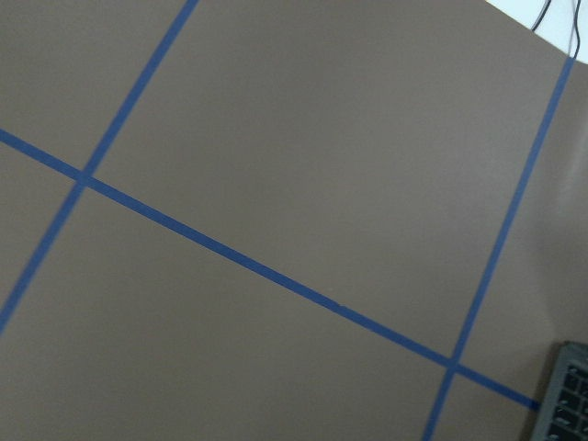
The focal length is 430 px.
Determine whether the point at (52, 224) is positioned at a distance of less than 800 mm from the camera. Yes or no? Yes.
Measure the straight-line distance from the point at (219, 194) to the point at (52, 224). 148 mm.
Could you estimate how far the point at (527, 76) is from the camera? 459 mm.
